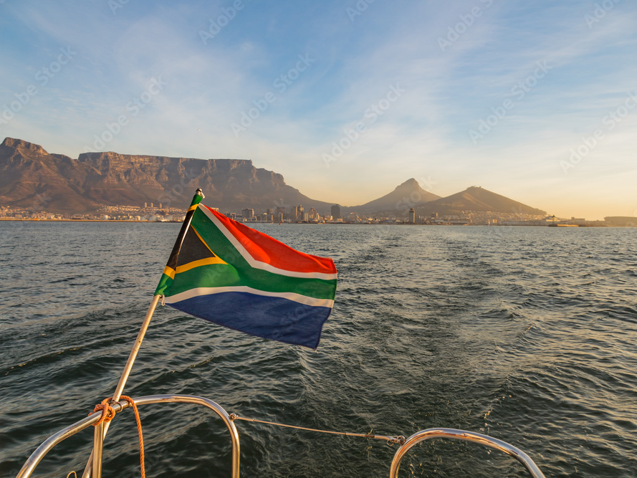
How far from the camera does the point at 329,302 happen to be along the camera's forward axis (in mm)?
4056

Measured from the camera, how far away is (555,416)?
24.1 feet

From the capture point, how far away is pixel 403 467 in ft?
18.6

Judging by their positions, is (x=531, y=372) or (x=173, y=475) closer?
(x=173, y=475)

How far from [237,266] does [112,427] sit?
561cm

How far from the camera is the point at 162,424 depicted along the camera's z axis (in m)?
6.92

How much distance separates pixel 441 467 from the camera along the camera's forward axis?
18.8 feet

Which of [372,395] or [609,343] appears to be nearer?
[372,395]

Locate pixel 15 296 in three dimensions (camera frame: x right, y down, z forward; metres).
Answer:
(-17.12, 3.26, 18.19)

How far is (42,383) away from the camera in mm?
8488

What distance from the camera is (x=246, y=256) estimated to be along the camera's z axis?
4061 millimetres

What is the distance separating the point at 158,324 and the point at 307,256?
1235 centimetres

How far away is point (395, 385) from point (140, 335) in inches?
292

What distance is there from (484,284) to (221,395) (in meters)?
21.2

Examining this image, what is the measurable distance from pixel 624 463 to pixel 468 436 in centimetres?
558

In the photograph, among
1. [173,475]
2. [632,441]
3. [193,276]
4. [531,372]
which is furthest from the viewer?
[531,372]

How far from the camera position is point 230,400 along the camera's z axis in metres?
7.94

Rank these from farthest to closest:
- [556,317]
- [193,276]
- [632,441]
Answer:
1. [556,317]
2. [632,441]
3. [193,276]

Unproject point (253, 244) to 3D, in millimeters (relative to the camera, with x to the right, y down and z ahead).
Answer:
(-829, 69, 4128)

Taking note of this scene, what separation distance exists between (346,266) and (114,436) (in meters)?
27.6

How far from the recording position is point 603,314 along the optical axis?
652 inches

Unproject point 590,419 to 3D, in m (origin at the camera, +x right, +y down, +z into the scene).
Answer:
(5.94, 3.96, 7.24)

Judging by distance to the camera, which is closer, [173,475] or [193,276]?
[193,276]
